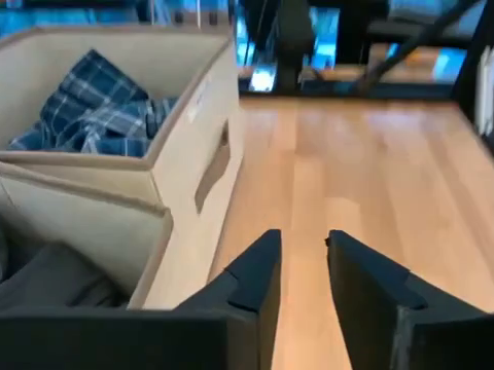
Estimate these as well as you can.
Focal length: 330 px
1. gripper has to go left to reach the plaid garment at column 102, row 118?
Yes.
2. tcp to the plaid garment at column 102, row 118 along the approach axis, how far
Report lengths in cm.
25.5cm from the fingertips.
